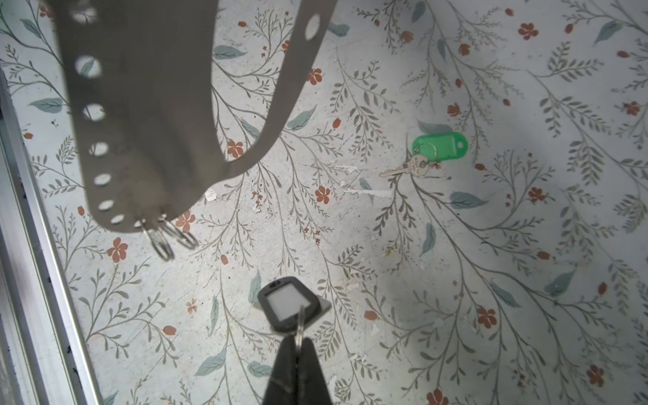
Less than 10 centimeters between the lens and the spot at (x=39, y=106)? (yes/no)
no
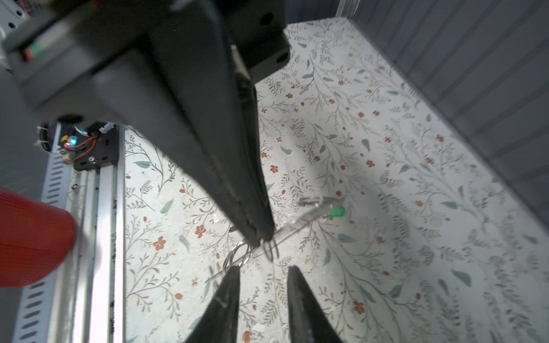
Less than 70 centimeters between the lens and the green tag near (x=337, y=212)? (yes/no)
yes
